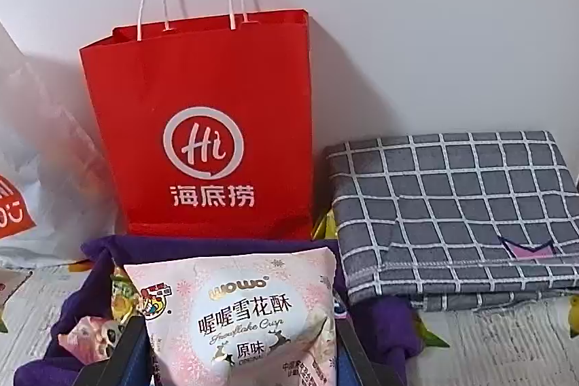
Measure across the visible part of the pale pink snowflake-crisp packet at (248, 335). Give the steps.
Real span ≈ 4.8 cm
Opposite edges: (153, 351), (334, 321)
Span in pixels = sqrt((334 - 153)^2 + (351 - 321)^2) = 183 px
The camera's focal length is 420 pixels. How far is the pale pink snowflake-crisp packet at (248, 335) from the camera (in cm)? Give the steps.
Distance = focal length * real span / span in pixels = 420 * 4.8 / 183 = 11.0 cm
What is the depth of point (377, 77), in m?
0.474
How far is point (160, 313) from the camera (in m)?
0.110
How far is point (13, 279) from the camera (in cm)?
15.7
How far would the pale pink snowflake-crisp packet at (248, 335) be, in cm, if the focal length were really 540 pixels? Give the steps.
Distance = focal length * real span / span in pixels = 540 * 4.8 / 183 = 14.2 cm
